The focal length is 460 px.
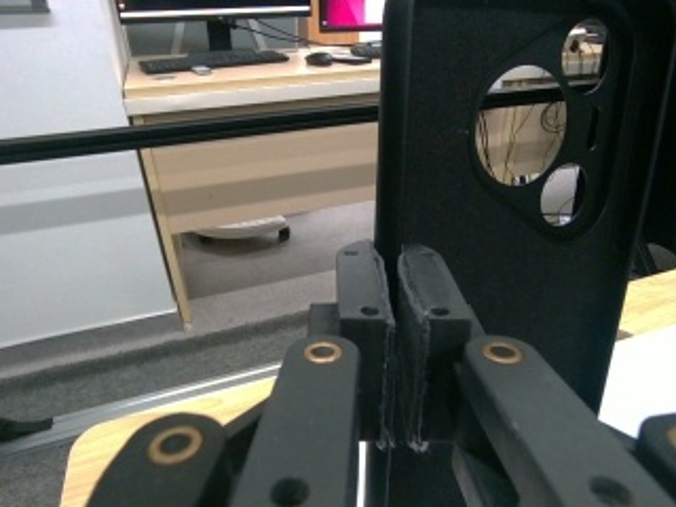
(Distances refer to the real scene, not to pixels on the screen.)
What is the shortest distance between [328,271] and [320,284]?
0.294ft

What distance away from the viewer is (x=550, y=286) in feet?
0.500

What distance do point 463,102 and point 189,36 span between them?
1904mm

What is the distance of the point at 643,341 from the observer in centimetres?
46.6

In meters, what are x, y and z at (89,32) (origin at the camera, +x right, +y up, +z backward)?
(-0.557, 0.496, -1.021)

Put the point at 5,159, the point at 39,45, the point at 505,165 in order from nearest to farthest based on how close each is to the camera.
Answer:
the point at 5,159
the point at 39,45
the point at 505,165

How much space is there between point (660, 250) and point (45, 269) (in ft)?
6.283

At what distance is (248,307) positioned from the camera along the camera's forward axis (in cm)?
157.8

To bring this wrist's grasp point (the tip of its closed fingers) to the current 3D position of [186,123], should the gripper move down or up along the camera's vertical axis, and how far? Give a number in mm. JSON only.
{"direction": "up", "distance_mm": 266}

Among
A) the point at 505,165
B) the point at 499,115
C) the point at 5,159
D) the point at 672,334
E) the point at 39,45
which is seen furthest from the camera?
the point at 505,165

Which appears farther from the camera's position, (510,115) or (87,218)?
(510,115)

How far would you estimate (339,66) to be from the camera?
1347 millimetres

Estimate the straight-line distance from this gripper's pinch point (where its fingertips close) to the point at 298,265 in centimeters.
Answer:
169.5

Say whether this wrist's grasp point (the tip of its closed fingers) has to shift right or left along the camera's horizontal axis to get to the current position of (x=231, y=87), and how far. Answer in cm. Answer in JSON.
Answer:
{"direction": "left", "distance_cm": 28.5}

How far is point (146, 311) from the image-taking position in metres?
1.408

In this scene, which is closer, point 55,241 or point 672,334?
point 672,334

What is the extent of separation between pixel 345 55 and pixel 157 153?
2.111 feet

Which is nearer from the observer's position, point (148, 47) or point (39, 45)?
point (39, 45)

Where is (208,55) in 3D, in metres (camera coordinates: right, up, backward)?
(-0.412, 0.627, -1.449)

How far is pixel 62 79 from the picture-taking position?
3.416 ft

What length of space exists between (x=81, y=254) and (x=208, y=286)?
0.507m

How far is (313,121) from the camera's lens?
0.987 m

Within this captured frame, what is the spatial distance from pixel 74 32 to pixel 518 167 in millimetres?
1407

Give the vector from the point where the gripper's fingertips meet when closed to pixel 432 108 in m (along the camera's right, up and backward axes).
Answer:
(0.014, 0.044, -0.003)

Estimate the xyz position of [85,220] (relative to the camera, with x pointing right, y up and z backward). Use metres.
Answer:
(-0.669, 0.087, -1.212)

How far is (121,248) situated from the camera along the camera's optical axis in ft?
4.208

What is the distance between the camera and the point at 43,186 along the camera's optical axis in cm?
113.8
